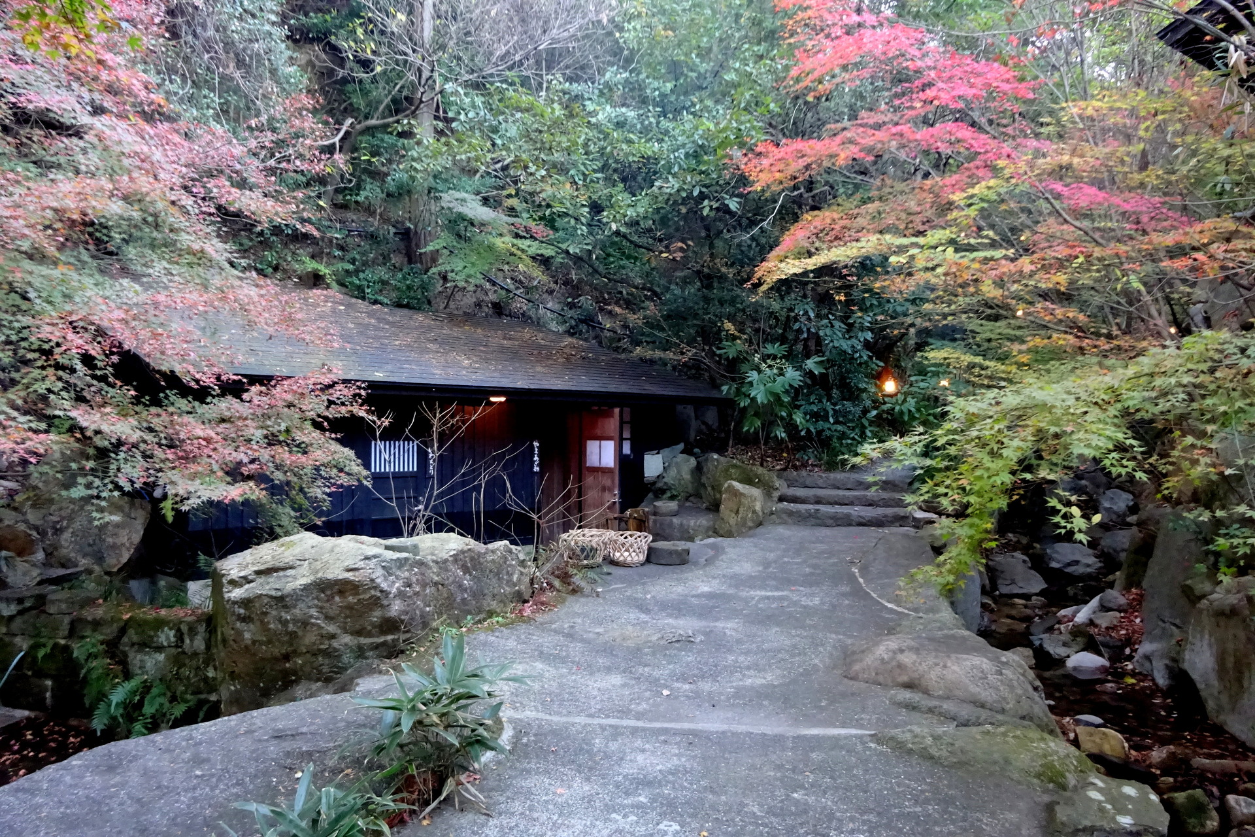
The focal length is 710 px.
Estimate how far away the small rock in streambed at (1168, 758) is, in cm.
550.8
